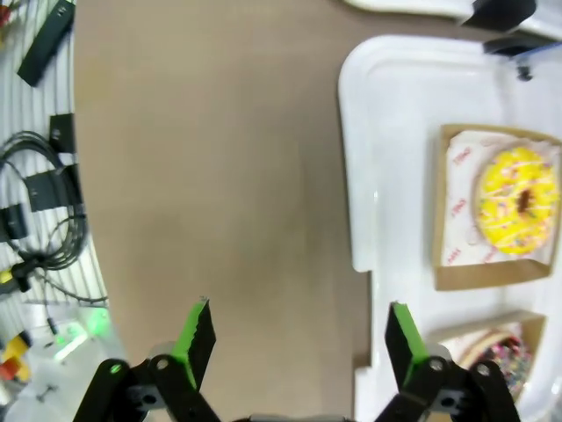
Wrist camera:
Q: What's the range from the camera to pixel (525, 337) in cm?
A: 24.7
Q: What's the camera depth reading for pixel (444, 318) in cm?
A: 26.6
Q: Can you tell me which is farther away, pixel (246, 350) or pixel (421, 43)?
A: pixel (246, 350)
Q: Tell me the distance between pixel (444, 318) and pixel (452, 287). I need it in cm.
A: 4.8
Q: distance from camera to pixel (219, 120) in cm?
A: 24.6
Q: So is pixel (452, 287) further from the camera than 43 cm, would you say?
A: no
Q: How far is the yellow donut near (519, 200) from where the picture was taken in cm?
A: 21.4
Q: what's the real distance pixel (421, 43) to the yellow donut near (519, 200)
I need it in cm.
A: 14.9
